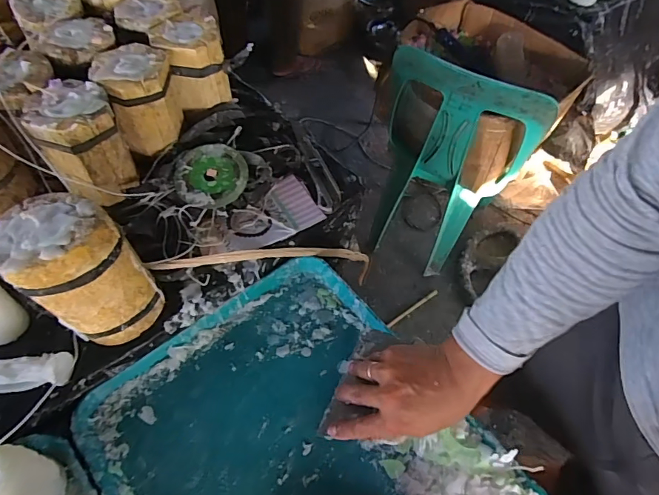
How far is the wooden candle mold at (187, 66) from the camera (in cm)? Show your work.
Edge pixels: (178, 16), (207, 109)
Real size ≈ 13.6 cm
Apparent size = √((207 - 178)² + (109 - 16)²) = 97 px
Focal length ≈ 430 px
Distance from the camera = focal length × real size / apparent size = 430 × 13.6 / 97 = 60.3 cm
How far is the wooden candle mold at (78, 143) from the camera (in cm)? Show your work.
Edge pixels: (41, 89), (122, 200)
Real size ≈ 16.5 cm
Apparent size = √((122 - 41)² + (200 - 89)²) = 137 px
Distance from the camera = focal length × real size / apparent size = 430 × 16.5 / 137 = 51.8 cm
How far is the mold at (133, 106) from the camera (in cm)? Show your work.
Edge pixels: (108, 50), (166, 149)
Real size ≈ 15.2 cm
Apparent size = √((166 - 108)² + (149 - 50)²) = 115 px
Distance from the camera = focal length × real size / apparent size = 430 × 15.2 / 115 = 56.8 cm
